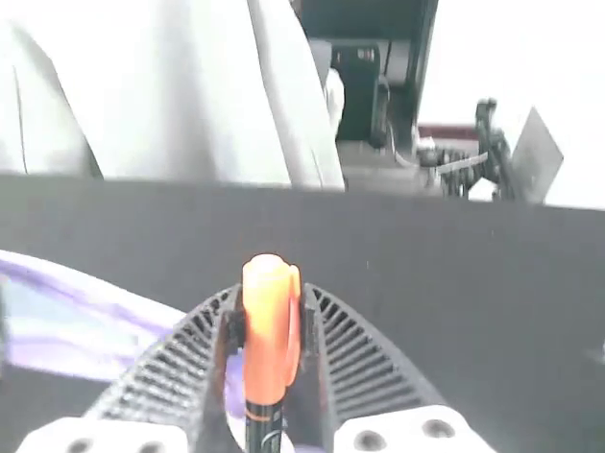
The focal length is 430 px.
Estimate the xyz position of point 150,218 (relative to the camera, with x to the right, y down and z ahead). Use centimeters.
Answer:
(-15.7, -0.8, 44.7)

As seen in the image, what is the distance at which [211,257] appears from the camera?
40.7 centimetres

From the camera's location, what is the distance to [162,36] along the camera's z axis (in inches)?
18.49

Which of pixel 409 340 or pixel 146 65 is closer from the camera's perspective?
pixel 409 340

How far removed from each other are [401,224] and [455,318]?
105mm

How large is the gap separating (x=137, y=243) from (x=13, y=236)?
136mm

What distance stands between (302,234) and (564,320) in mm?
225

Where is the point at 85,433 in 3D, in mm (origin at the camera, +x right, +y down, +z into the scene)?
(-36, 35, 73)

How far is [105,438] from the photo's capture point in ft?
0.24

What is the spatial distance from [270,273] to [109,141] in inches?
20.06

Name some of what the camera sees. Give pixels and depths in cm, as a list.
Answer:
- orange marker (272, 332): 12.2 cm

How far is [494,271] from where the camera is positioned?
372mm

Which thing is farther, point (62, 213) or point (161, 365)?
point (62, 213)

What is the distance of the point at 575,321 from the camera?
0.33m

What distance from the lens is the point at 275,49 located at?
48.0cm

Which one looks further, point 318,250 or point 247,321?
point 318,250

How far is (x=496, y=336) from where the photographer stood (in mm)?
333

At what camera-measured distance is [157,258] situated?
0.41 m
